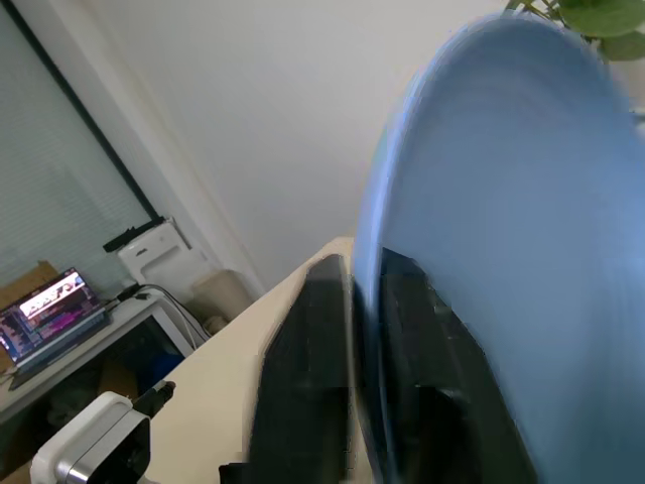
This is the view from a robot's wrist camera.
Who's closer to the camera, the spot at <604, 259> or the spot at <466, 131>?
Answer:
the spot at <466, 131>
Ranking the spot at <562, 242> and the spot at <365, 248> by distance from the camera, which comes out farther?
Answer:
the spot at <562, 242>
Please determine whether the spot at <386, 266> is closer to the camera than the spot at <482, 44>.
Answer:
yes
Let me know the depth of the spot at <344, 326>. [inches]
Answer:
around 2.6 inches
